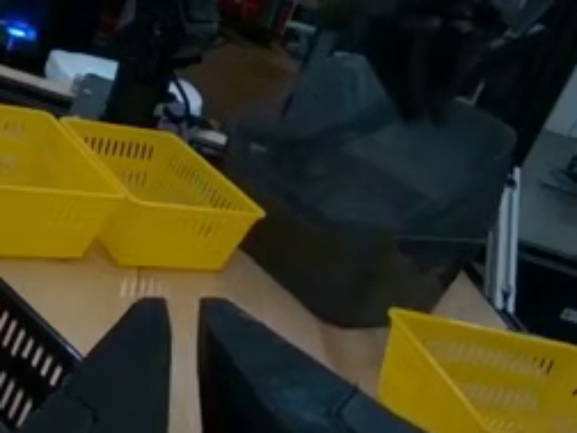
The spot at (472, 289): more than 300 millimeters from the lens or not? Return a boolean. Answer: True
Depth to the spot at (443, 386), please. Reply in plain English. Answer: Measured from the camera, the spot at (443, 386) is 432 millimeters away.
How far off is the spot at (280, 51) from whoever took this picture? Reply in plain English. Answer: The camera is separated from the spot at (280, 51) by 2468 millimeters.
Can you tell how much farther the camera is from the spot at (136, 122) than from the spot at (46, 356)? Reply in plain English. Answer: Along the optical axis, the spot at (136, 122) is offset behind the spot at (46, 356) by 377 millimeters.
